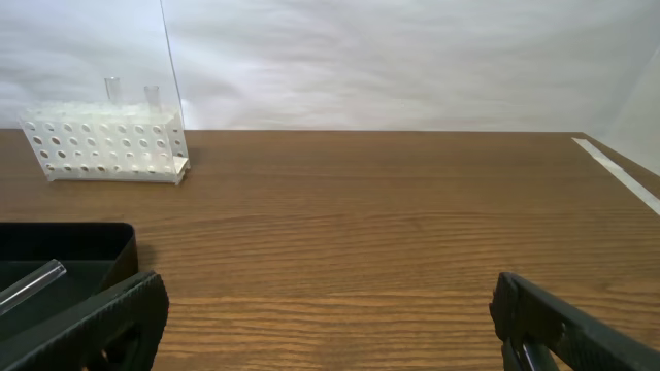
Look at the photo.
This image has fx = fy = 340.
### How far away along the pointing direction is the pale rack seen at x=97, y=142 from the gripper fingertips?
30.0 centimeters.

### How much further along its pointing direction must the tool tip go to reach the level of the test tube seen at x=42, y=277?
12.3 centimeters.

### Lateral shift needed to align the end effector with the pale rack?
Left: 31.6 centimeters.

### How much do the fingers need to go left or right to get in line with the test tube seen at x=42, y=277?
Left: 27.0 centimeters.

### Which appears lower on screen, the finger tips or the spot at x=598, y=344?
The spot at x=598, y=344.

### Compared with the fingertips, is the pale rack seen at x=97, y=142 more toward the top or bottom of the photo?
Top.

